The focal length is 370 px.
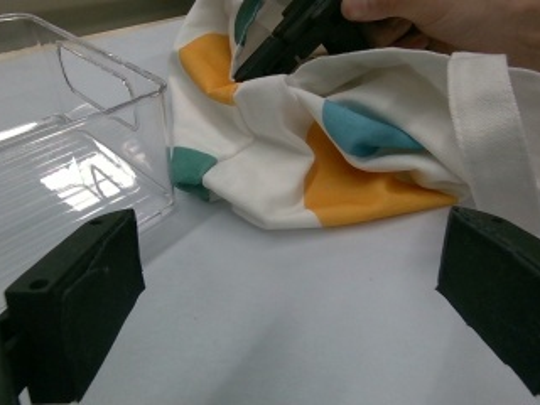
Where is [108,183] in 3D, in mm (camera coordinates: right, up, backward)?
(-104, 12, -231)

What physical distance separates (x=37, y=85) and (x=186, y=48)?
12.1 cm

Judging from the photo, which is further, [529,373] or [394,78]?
[394,78]

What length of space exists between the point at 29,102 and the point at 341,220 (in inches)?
10.65

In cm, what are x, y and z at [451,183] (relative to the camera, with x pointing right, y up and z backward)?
(10.9, 1.2, -22.5)

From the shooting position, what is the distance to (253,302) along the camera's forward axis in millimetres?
178

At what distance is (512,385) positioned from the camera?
0.526ft

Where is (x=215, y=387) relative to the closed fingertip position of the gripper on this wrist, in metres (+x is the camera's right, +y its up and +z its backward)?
(-0.027, -0.067, -0.033)

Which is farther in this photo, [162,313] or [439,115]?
[439,115]

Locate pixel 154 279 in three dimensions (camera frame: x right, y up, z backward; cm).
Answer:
(-5.8, -3.9, -18.2)

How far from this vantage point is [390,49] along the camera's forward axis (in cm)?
19.8

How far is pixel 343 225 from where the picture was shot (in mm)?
222

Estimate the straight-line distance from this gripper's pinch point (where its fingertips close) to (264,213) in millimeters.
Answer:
95

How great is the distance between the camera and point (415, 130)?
211 mm

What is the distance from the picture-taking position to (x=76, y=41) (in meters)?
0.21

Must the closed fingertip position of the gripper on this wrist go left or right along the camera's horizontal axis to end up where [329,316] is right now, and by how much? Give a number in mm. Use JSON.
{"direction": "right", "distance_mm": 24}

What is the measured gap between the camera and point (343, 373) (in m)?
0.16

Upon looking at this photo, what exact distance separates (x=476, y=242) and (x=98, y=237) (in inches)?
3.21

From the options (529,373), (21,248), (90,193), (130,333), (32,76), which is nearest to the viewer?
(529,373)

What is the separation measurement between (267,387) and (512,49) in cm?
25.5

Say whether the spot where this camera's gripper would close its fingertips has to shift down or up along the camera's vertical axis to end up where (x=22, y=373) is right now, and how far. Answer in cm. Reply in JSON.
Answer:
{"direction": "down", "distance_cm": 2.2}

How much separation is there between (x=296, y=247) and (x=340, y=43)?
0.13 meters

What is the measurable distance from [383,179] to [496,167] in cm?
6.6

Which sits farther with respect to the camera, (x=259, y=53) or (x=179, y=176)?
(x=259, y=53)

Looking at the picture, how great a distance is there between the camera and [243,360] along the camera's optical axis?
0.512ft

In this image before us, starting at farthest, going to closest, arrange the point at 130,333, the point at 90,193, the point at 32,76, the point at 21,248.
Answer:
the point at 32,76, the point at 90,193, the point at 21,248, the point at 130,333

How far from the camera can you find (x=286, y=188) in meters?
0.21
